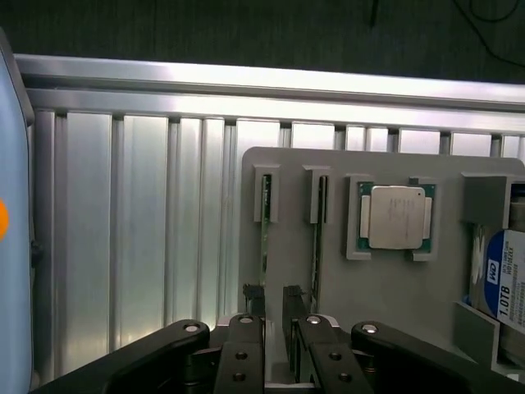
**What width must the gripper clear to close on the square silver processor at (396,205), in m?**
Roughly 0.038 metres.

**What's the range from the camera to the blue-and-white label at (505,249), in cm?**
It's about 20.1 centimetres away.

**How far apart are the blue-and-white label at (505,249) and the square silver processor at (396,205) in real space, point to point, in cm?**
Roughly 7.0 centimetres.

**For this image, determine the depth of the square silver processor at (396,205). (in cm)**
Somewhere near 21.8 centimetres.

